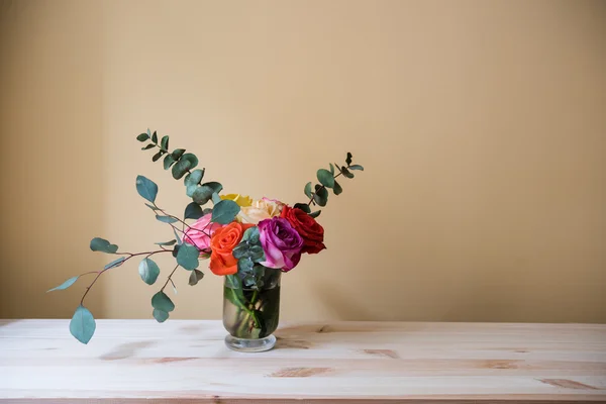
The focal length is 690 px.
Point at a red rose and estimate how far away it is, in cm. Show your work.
Pixel: (305, 229)
Edges: (287, 206), (321, 249)
Span in pixels = √((321 - 287)² + (249 - 206)²) = 55 px
Actual span ≈ 8.0 cm
Depth = focal length · actual span / span in pixels = 690 · 8.0 / 55 = 100.4 cm
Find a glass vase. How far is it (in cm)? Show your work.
Pixel: (251, 311)
Edges: (245, 351), (258, 274)
Span in pixels = √((258 - 245)² + (351 - 274)²) = 78 px
Actual span ≈ 11.7 cm
Depth = focal length · actual span / span in pixels = 690 · 11.7 / 78 = 103.5 cm
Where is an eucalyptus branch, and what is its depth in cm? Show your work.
Pixel: (115, 266)
Edges: (80, 299), (169, 249)
Span in pixels = √((169 - 80)² + (299 - 249)²) = 102 px
Actual span ≈ 14.6 cm
Depth = focal length · actual span / span in pixels = 690 · 14.6 / 102 = 98.8 cm
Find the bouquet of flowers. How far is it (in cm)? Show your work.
Pixel: (223, 242)
Edges: (54, 288), (360, 170)
Span in pixels = √((360 - 54)² + (288 - 170)²) = 328 px
Actual span ≈ 47.5 cm
Depth = focal length · actual span / span in pixels = 690 · 47.5 / 328 = 99.9 cm
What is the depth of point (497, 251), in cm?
129.3
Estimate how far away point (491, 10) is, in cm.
127.4
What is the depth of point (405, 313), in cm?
128.7
